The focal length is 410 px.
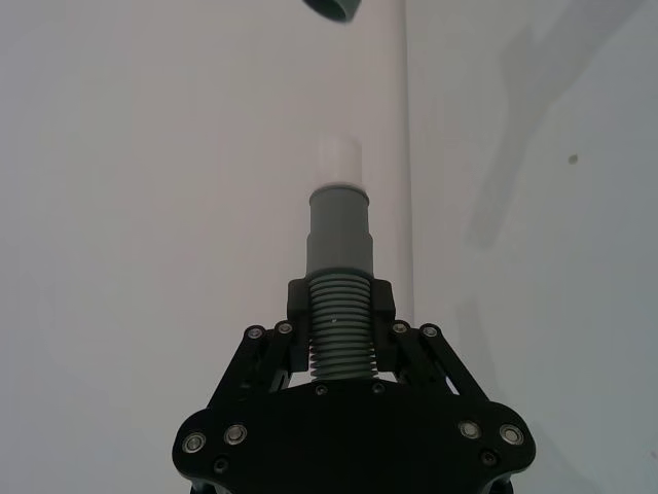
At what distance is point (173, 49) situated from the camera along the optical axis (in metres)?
0.375

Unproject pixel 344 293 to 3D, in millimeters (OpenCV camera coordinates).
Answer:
(6, 16, 146)

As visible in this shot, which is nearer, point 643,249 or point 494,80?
point 643,249

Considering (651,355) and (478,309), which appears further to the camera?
(478,309)

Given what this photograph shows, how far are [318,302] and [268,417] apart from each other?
0.180 ft

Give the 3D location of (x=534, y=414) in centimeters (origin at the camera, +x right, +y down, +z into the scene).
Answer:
(10.8, 8.7, 21.0)

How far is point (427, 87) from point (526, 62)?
0.093m

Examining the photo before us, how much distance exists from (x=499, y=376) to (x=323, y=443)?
17.6 centimetres

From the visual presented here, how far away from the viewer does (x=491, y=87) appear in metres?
0.270

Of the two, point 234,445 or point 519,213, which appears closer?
point 234,445

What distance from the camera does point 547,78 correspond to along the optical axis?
0.235 meters

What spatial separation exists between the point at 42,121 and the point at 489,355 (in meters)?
0.408

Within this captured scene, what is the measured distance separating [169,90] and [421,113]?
230 mm

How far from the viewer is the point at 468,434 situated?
93 mm

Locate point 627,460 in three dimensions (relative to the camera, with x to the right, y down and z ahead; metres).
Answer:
(0.128, 0.090, 0.171)

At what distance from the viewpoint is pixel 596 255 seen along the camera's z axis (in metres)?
0.195

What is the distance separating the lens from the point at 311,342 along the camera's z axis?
0.144m

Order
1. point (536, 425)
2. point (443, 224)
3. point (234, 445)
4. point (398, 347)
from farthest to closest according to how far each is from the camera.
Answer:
point (443, 224), point (536, 425), point (398, 347), point (234, 445)

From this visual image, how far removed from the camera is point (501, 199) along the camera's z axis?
0.249 m

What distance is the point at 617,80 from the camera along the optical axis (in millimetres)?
201

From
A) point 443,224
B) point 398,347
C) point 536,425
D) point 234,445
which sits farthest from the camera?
point 443,224

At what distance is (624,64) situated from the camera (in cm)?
20.0

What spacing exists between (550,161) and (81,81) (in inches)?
15.34
